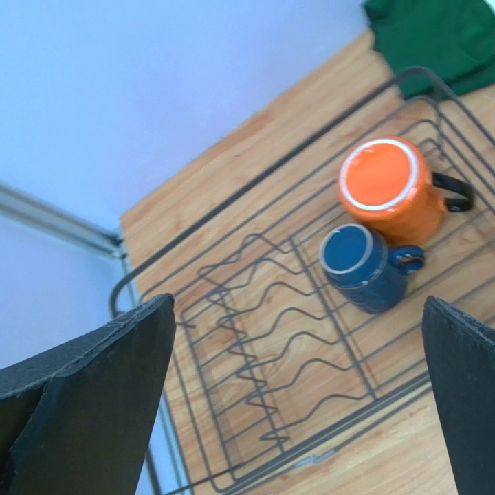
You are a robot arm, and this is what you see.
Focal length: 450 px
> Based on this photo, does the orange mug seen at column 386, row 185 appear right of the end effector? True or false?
true
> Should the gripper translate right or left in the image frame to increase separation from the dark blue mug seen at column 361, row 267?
left
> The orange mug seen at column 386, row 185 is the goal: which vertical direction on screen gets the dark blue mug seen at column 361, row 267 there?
up
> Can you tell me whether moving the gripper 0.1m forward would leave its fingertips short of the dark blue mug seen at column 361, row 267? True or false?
true
